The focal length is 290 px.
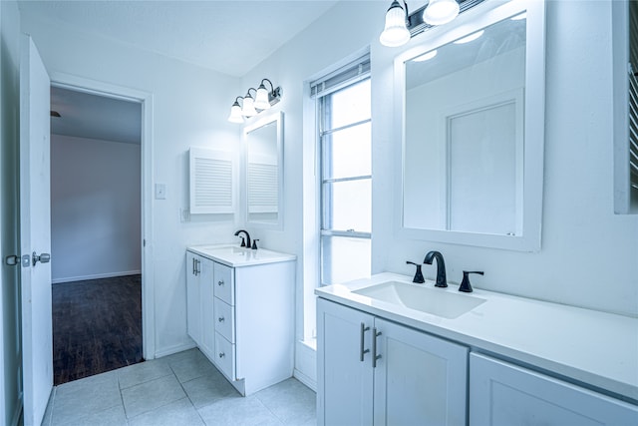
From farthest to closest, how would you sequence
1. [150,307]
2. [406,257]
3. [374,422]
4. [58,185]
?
[58,185], [150,307], [406,257], [374,422]

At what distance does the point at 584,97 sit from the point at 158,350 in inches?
120

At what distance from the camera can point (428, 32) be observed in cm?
137

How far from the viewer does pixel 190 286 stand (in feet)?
8.20

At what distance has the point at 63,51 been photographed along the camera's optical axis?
2074mm

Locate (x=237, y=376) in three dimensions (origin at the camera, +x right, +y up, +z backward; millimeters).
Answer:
(-521, -1049, -1892)

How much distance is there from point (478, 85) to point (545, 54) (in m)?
0.24

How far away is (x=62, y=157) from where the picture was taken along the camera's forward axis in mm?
4922

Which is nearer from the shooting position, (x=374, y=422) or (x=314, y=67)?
(x=374, y=422)

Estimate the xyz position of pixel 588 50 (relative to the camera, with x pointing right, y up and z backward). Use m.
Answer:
(0.88, 0.53, -0.96)

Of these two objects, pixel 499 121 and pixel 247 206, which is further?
pixel 247 206

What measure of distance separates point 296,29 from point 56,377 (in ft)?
9.97

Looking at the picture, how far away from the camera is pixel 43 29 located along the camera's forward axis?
2000 millimetres

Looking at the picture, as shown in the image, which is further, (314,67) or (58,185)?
(58,185)

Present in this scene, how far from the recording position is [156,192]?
2436 mm

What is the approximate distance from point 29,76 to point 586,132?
7.82 feet

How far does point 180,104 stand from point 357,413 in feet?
8.58

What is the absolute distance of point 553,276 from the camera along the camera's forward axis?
103 cm

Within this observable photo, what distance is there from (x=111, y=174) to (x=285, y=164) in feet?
15.3

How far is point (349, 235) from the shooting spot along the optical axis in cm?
196

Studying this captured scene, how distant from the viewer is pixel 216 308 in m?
2.07

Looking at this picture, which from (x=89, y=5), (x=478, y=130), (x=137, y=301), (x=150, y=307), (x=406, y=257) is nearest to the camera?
(x=478, y=130)

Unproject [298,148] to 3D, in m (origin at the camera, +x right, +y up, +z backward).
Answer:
(-0.15, 0.48, -2.17)
